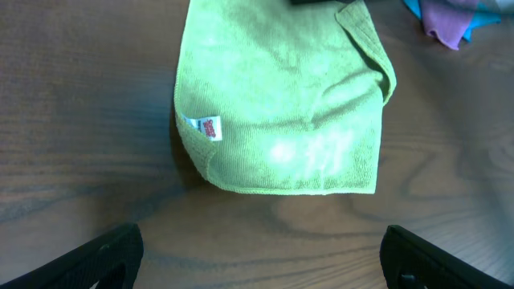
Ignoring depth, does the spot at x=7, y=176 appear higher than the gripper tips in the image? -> yes
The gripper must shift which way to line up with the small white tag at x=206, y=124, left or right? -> left
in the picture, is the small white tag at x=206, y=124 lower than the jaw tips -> no
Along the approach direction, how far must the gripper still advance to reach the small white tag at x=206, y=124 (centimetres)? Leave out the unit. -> 13.5
